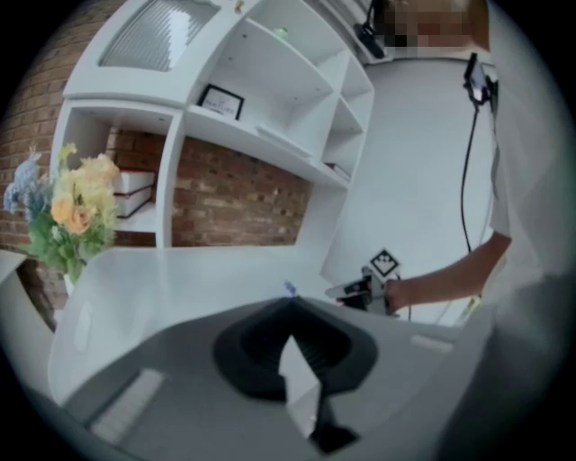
I want to know how far point (238, 186) is from the camera. Give it in centimetres.

About 60.0 centimetres.

how far is point (332, 324) from point (259, 128) in real life
Give it in centimetres.

About 37.4 centimetres.

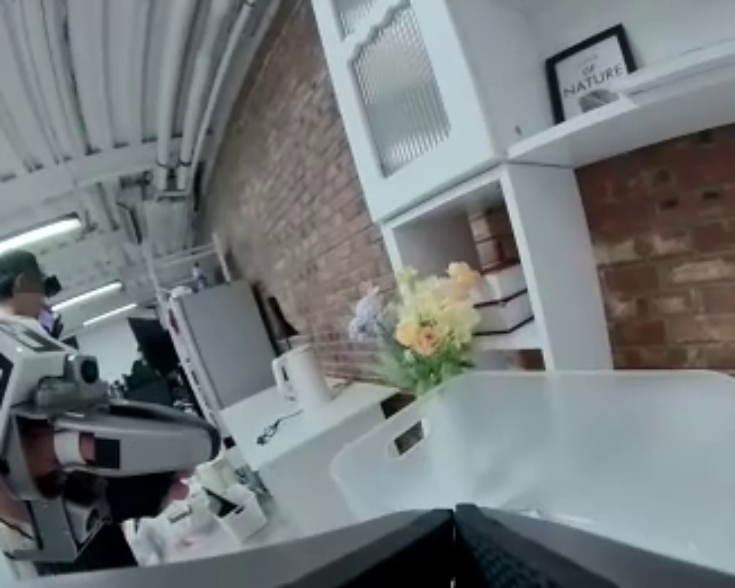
I want to know how far point (278, 366) is from the camera. Give it in centimetres.

About 140.0 centimetres.

how far is point (224, 406) from point (165, 224) in real life
Give it in centimetres.

About 261.0 centimetres.

